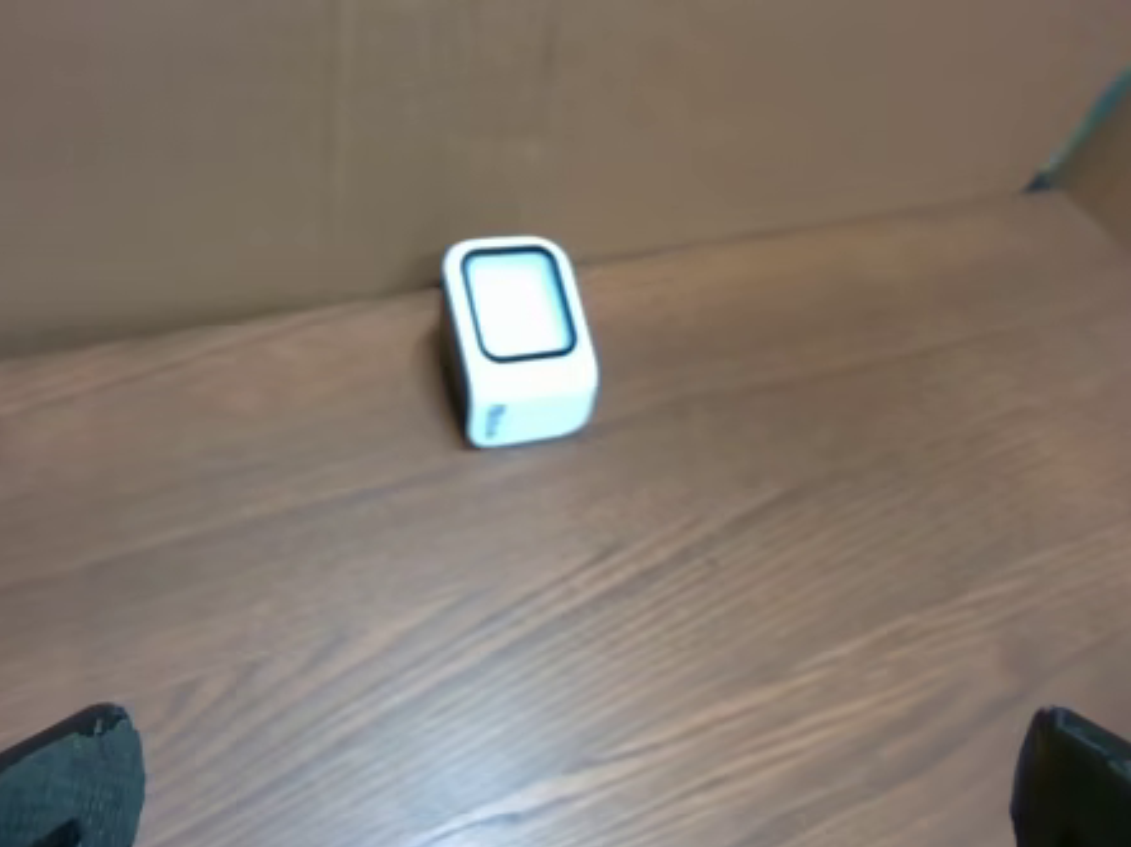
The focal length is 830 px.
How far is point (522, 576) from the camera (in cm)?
52.8
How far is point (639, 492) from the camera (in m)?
0.587
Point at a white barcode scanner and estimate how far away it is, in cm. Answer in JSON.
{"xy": [524, 372], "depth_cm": 54.4}
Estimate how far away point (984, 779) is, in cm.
51.9
